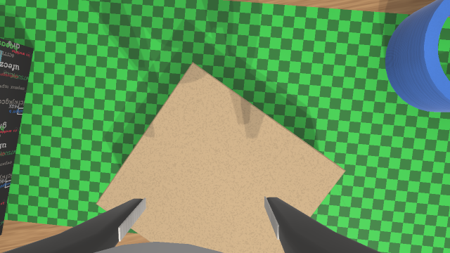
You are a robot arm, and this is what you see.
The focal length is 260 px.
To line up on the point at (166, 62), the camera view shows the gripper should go up.
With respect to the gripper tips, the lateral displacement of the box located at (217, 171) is 5 mm right.
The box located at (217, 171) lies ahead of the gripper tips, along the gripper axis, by 49 mm.
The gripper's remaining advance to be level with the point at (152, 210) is 50 mm.
